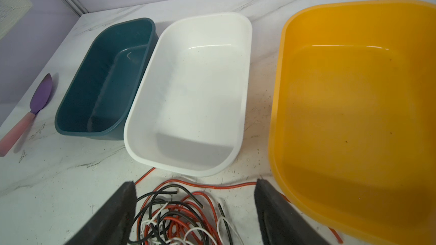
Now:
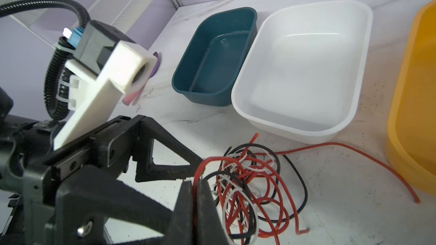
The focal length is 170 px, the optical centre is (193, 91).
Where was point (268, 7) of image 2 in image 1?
[173, 16]
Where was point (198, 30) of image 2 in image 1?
[93, 46]
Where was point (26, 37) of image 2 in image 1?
out of view
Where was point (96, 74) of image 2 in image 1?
moved
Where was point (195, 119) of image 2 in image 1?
[96, 161]
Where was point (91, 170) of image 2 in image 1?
moved
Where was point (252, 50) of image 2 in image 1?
[149, 70]
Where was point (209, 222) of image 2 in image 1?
on the gripper
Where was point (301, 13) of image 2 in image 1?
[197, 25]
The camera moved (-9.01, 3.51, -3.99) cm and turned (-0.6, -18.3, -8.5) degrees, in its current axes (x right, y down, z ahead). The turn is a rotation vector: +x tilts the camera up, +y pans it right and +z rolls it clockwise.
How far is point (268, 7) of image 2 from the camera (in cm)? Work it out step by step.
In image 1: (173, 16)
Lens distortion: small, but non-square pixels can throw off triangulation
Estimated depth ≈ 47.4 cm
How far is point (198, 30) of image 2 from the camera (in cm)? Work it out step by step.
In image 1: (93, 46)
Lens distortion: small
Without the rotation = (93, 46) rotated by (0.6, 18.3, 8.5) degrees = (163, 40)
Disparity in x = 163 - 198 = -35 px
Pixels from centre = 163 - 193 = -30 px
Depth = (focal length · move right - pixels from centre · move ahead) / disparity = (170 · (-9.01) - (-30) · (-3.99)) / (-35) = (-1531.7 - 119.7) / (-35) = -1651.4 / (-35) = 47.2 cm
